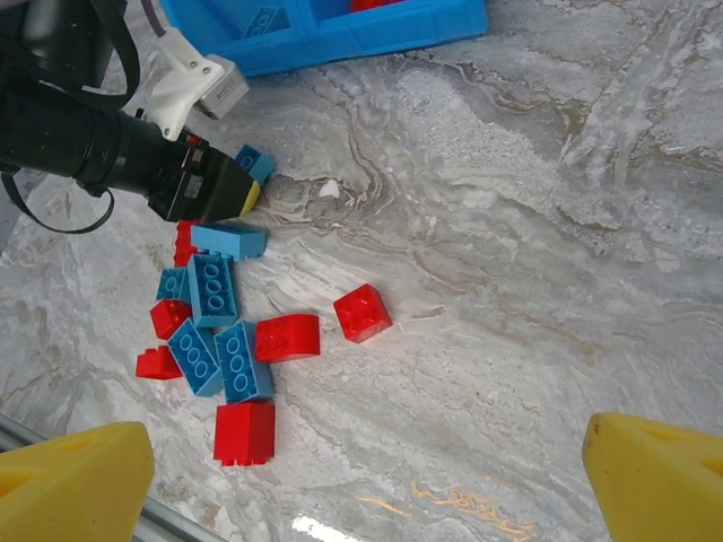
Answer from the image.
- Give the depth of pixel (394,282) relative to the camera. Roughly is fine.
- 33 centimeters
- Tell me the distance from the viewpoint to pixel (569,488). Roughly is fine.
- 25 centimeters
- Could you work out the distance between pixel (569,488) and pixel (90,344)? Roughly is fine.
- 47 centimeters
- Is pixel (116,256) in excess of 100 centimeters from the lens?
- nope
